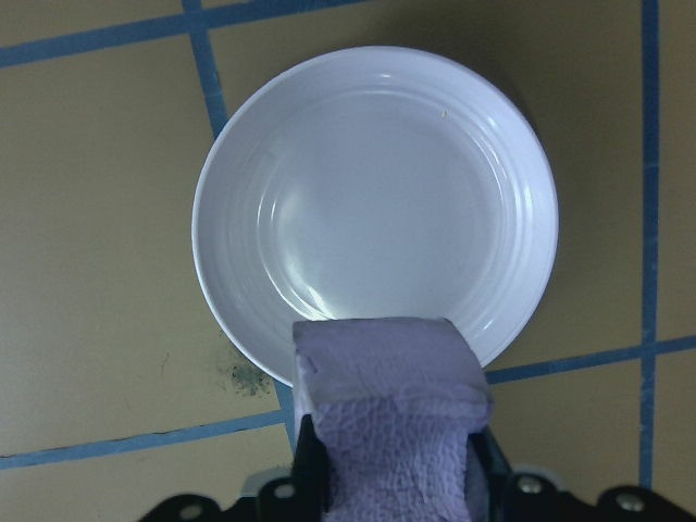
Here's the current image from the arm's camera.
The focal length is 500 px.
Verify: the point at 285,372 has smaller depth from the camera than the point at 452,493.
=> Nope.
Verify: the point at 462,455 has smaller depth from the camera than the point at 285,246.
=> Yep.
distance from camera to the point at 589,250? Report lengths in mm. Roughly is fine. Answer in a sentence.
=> I'd estimate 309 millimetres.
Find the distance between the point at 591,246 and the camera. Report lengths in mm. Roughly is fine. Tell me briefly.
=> Close to 308 millimetres.
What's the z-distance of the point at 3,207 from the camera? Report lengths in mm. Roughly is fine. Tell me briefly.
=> 282 millimetres, roughly.
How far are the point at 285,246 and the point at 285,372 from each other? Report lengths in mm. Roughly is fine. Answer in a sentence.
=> I get 74 millimetres.
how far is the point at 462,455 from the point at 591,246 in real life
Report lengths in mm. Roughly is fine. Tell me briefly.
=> About 213 millimetres, straight-line.
